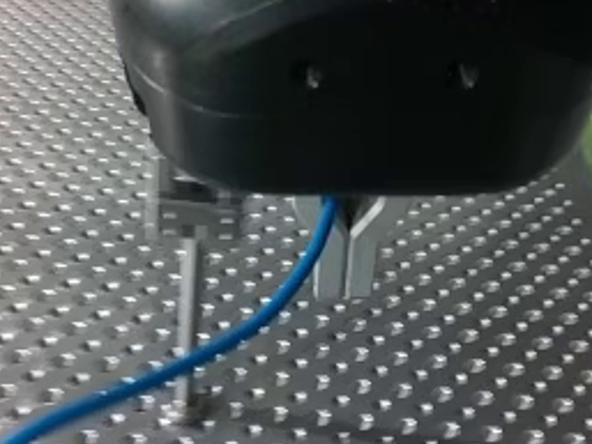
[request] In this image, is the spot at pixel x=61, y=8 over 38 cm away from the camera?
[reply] yes
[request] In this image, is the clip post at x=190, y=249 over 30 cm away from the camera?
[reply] no
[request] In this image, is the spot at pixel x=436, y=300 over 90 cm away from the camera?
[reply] no
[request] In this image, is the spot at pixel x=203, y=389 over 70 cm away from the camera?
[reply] no
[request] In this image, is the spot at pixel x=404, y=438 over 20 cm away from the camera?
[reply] yes
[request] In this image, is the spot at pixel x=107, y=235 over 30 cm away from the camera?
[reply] yes
